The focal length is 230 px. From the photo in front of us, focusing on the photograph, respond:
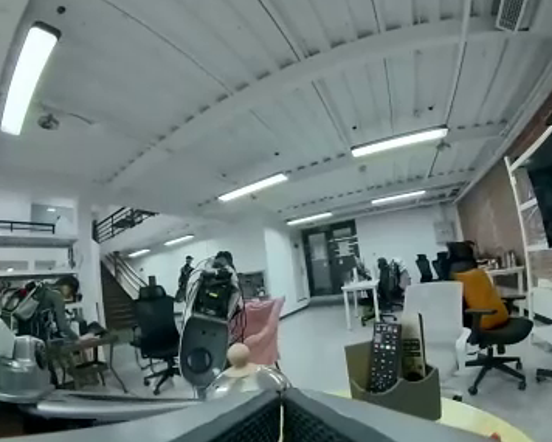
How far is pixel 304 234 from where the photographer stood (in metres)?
5.669

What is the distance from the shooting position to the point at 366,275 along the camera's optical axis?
182.18 inches

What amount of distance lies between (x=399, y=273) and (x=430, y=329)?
3519 millimetres

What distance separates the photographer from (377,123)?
119.13 inches

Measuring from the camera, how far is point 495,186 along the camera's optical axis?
10.784ft

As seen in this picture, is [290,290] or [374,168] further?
[290,290]

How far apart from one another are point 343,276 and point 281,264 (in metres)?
1.442

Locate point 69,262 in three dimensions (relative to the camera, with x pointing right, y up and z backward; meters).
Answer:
(-3.024, -0.458, -2.751)

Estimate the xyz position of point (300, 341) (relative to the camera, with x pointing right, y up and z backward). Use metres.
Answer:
(0.355, -1.774, -3.118)

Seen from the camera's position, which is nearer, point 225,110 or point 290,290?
point 225,110

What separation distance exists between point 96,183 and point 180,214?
183.6 cm

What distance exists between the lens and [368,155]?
3.713 meters

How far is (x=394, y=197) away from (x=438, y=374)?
517.8cm

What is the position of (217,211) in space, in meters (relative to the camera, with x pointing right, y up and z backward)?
(-1.322, 0.231, -5.332)

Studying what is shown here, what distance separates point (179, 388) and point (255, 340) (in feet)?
3.952

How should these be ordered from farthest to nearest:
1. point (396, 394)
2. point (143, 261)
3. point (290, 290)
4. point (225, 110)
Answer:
point (143, 261) > point (290, 290) > point (225, 110) > point (396, 394)

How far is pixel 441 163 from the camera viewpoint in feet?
13.711

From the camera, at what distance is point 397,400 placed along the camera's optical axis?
286 mm

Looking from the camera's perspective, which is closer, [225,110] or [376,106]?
[225,110]

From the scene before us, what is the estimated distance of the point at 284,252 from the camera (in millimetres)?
5390

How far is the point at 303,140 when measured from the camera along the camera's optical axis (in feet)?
11.015

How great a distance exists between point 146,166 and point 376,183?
4539mm

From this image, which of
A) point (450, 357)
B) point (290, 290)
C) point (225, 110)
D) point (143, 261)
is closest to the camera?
point (450, 357)
